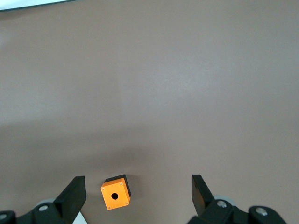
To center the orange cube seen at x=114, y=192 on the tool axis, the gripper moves 10 cm left and 23 cm down.
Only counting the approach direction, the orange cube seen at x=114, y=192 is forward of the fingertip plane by 37 cm.
